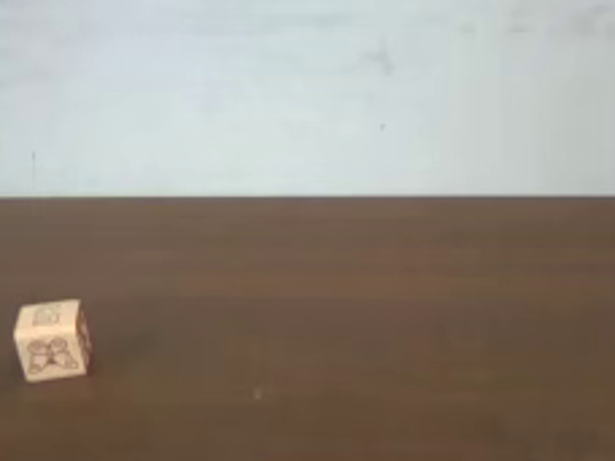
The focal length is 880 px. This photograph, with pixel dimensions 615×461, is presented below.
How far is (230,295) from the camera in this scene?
1.706ft

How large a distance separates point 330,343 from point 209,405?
0.254 ft

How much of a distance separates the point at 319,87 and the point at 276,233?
0.345 ft

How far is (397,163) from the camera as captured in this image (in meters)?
0.625

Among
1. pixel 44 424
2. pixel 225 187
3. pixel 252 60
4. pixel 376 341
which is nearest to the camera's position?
pixel 44 424

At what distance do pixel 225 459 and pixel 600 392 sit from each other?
178 millimetres

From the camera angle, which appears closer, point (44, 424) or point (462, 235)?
point (44, 424)

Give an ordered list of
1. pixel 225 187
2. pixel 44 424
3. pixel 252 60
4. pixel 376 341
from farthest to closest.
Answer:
pixel 225 187, pixel 252 60, pixel 376 341, pixel 44 424

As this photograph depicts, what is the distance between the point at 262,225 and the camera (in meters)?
0.606

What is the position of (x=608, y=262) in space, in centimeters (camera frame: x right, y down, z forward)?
(18.1, 2.0, 51.9)

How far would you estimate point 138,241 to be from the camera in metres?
0.598

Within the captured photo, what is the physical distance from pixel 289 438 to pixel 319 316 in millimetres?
108

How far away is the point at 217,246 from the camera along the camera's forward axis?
1.903 ft

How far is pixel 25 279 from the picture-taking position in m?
0.560

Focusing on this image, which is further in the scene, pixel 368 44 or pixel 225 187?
pixel 225 187

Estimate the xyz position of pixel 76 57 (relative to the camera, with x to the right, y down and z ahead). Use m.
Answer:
(-0.161, -0.120, 0.634)

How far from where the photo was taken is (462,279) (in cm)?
51.5

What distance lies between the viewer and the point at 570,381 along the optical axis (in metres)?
0.413

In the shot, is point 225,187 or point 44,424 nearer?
point 44,424

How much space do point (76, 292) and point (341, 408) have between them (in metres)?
0.208

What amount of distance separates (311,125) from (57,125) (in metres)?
0.190

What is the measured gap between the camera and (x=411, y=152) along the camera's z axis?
2.030ft

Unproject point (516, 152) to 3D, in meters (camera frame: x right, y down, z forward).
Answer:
(0.145, -0.053, 0.605)
